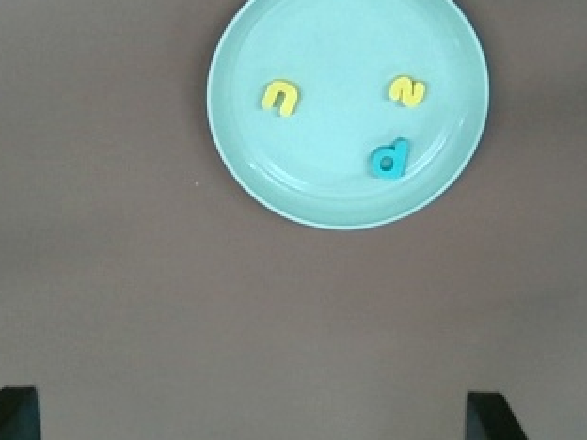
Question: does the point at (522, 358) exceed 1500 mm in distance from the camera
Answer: no

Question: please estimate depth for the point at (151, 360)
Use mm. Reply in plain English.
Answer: 633 mm or so.

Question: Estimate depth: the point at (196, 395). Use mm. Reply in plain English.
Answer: 648 mm.

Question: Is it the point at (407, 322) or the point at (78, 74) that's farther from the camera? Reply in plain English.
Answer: My answer is the point at (407, 322).

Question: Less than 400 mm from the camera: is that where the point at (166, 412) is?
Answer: no

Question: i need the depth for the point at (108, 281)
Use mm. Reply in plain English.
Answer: The point at (108, 281) sits about 599 mm away.

